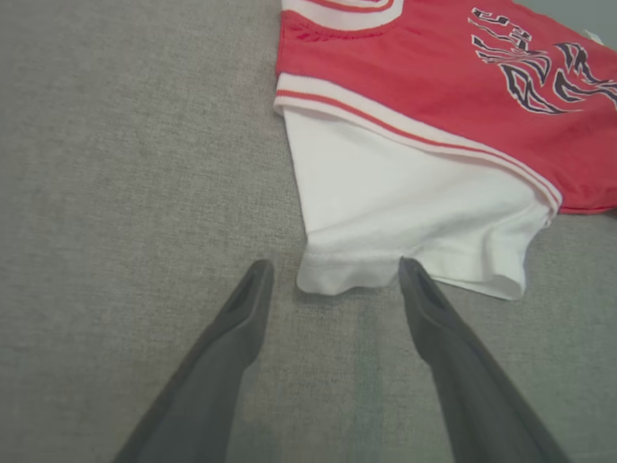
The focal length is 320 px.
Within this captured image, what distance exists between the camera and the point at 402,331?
12.4 cm

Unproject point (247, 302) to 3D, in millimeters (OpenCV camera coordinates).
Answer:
(-16, 19, 86)

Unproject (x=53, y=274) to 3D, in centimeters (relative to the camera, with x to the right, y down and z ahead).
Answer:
(-8.5, 1.4, 11.0)

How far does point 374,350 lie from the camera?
0.120 meters

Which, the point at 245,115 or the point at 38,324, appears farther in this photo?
the point at 245,115

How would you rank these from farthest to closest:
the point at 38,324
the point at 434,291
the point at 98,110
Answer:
the point at 98,110
the point at 38,324
the point at 434,291

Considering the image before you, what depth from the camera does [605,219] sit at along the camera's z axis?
177 mm

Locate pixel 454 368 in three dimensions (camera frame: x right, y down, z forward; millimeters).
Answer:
(32, 30, 65)

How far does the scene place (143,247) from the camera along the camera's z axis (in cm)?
11.9

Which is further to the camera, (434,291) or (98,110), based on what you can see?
(98,110)

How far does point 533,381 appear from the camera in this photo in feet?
0.422

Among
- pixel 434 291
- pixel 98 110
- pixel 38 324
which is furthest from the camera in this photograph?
pixel 98 110

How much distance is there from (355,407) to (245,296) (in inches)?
2.47

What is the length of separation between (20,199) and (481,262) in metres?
0.185

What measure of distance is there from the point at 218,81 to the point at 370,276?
0.116m

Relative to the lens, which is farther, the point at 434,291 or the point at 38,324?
the point at 38,324

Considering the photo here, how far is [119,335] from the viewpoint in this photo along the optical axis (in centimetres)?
10.7

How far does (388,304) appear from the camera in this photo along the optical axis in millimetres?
127

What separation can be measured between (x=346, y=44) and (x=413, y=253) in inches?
5.18

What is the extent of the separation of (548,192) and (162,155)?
18.4 centimetres

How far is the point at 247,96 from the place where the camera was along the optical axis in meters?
0.156

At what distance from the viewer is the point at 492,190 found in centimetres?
14.2

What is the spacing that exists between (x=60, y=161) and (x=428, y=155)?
15.9cm
